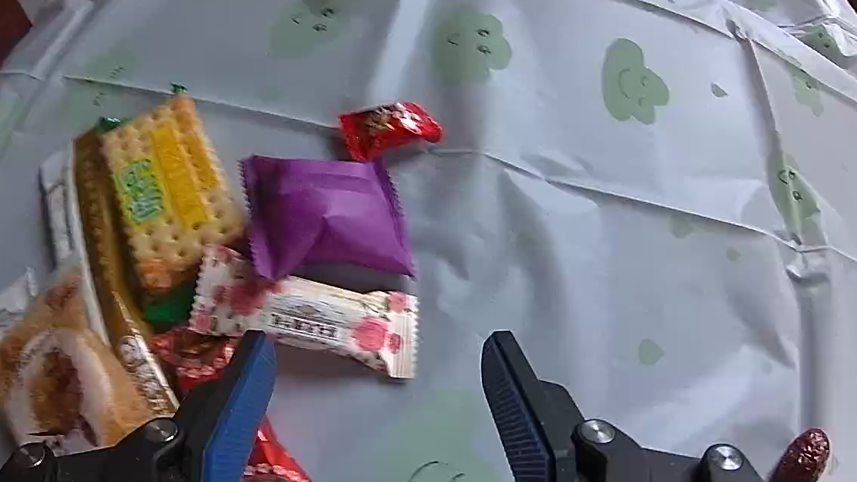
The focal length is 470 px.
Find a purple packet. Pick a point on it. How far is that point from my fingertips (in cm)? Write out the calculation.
Where the fingertips would meet: at (381, 343), depth ≈ 12.9 cm
Purple packet: at (313, 211), depth ≈ 16.3 cm
Forward = object depth - fingertip depth = 16.3 - 12.9 = 3.4 cm
Right of the fingertips ≈ -2.4 cm
Down from the fingertips ≈ -3.8 cm
Distance = √(forward² + right² + down²) = √(3.4² + (-2.4)² + (-3.8)²) = 5.6 cm
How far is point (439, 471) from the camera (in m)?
0.15
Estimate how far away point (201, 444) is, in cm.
7.0
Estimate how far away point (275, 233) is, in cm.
16.3
